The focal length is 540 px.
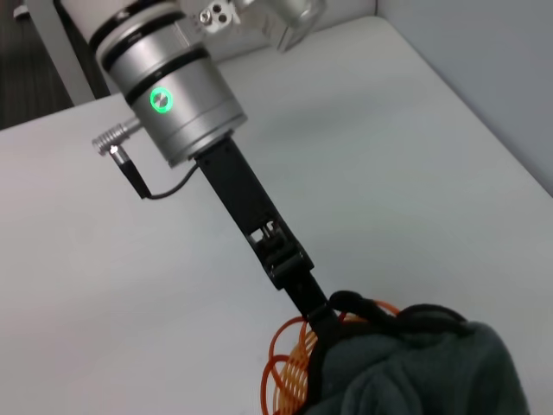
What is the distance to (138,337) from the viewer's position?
446 millimetres

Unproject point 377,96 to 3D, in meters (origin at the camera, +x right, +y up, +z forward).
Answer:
(0.123, 0.113, 0.575)

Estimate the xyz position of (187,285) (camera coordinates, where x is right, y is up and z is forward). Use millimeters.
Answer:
(-65, -72, 465)

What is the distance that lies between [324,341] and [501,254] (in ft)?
0.936

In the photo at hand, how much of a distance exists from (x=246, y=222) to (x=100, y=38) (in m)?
0.107

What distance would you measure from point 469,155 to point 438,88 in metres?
0.090

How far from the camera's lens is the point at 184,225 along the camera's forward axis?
49.5cm

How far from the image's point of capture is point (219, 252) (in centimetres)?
47.9

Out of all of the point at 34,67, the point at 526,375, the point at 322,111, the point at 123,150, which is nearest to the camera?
the point at 123,150

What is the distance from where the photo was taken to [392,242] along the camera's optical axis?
1.585 ft

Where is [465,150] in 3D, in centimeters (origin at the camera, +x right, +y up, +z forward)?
(19.8, 5.0, 52.8)

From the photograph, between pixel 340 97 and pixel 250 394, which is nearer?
pixel 250 394

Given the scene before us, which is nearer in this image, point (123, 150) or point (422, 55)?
point (123, 150)

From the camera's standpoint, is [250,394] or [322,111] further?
[322,111]

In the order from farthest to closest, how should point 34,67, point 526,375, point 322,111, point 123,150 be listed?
1. point 34,67
2. point 322,111
3. point 526,375
4. point 123,150

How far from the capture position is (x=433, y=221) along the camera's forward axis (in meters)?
0.491

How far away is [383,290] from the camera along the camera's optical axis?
0.460 meters

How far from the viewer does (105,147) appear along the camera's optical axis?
266 millimetres

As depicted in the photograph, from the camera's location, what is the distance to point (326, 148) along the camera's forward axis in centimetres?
54.5

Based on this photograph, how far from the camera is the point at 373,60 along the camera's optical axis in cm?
60.3

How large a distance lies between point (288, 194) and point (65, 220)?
213mm

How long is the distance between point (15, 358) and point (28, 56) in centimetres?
147.6

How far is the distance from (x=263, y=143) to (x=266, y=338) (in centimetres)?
20.9
